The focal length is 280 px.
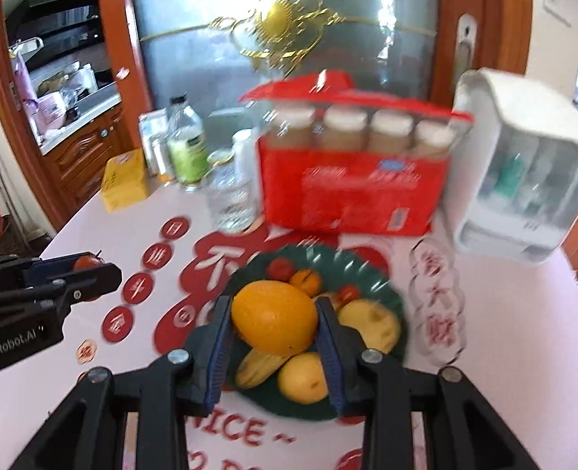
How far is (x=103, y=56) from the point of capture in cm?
140.6

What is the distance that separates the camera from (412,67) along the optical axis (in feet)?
1.299

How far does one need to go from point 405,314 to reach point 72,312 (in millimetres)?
490

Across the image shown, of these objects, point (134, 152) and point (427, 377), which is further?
point (134, 152)

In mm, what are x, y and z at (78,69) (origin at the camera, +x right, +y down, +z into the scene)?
(-1214, -976, 1029)

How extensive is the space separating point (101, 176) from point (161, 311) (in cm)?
136.0

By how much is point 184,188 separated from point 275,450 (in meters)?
0.500

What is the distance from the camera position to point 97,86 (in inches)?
45.09

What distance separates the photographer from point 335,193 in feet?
1.253

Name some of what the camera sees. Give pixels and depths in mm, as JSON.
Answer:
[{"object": "large orange", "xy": [274, 317], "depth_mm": 103}]

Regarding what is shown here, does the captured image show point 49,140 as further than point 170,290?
Yes

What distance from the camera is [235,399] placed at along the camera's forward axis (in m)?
0.264

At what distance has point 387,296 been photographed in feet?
1.092

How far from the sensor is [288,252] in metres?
0.385

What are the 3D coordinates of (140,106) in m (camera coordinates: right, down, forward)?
(-0.342, -0.302, 0.522)

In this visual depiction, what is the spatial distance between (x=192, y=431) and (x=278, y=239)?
0.306 meters

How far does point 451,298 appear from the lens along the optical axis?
34.9cm

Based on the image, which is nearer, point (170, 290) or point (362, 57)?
point (170, 290)
